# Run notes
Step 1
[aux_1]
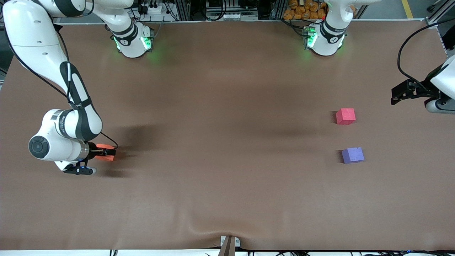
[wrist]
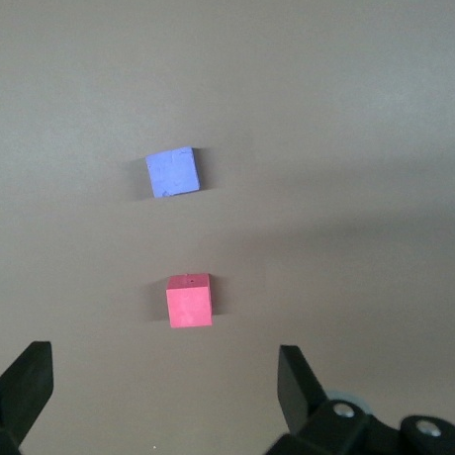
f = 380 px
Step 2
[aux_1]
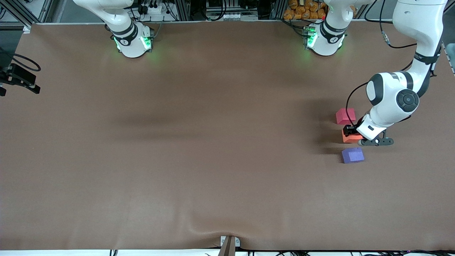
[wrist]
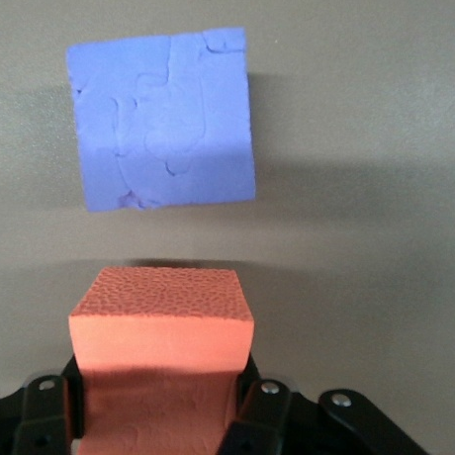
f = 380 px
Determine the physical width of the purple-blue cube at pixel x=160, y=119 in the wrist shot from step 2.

roughly 0.06 meters

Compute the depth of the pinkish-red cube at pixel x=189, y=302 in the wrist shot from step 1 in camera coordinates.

roughly 0.55 meters

